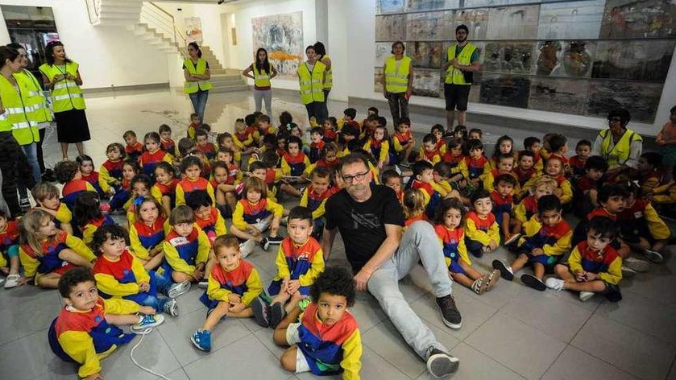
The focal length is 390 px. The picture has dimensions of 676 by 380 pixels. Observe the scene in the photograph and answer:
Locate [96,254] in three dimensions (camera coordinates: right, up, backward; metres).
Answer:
(-1.83, -0.49, -2.89)

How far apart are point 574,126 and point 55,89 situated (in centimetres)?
791

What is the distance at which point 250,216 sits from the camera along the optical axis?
366cm

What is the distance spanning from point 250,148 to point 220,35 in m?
12.4

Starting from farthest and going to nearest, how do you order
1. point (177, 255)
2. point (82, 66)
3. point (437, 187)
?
point (82, 66), point (437, 187), point (177, 255)

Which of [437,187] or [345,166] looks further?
[437,187]

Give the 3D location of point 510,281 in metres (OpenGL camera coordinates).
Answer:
(1.33, -0.70, -2.99)

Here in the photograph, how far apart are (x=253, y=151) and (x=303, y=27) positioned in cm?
746

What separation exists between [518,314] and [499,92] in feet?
19.1

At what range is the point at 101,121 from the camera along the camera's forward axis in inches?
362

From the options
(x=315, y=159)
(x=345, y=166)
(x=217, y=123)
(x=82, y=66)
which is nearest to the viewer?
(x=345, y=166)

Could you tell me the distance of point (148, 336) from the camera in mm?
2416

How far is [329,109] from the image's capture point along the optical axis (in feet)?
34.8

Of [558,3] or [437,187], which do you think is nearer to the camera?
[437,187]

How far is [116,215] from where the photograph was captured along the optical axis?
166 inches

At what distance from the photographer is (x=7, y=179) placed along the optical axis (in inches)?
148

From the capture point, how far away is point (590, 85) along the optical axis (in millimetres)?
6253

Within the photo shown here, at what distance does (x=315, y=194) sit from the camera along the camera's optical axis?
12.3ft

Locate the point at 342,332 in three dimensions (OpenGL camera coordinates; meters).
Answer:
(0.02, -0.70, -1.90)

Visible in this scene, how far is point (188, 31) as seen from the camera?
1636 centimetres

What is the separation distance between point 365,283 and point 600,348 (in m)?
1.42

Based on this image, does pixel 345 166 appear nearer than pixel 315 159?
Yes

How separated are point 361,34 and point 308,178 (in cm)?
631
